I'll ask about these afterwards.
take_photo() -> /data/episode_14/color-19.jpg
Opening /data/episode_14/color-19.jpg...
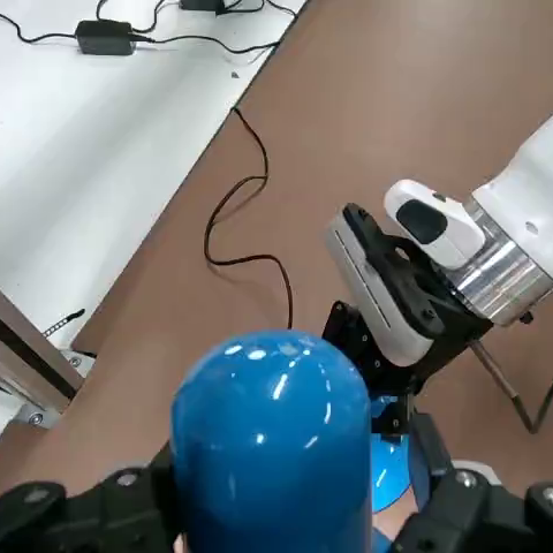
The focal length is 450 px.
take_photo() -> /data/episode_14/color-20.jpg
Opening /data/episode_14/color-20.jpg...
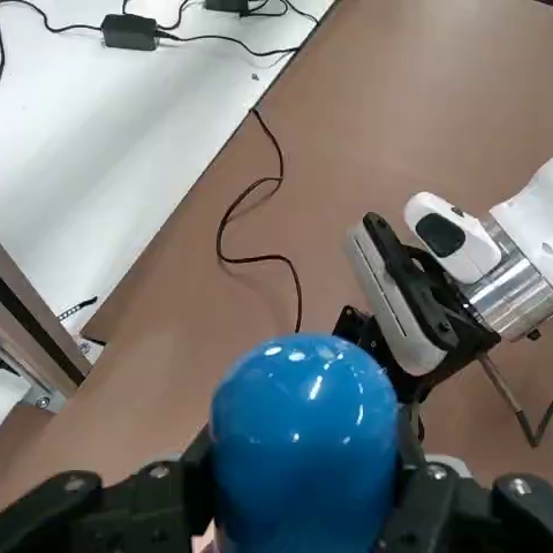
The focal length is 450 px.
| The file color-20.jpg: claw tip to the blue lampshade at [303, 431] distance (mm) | 50 |
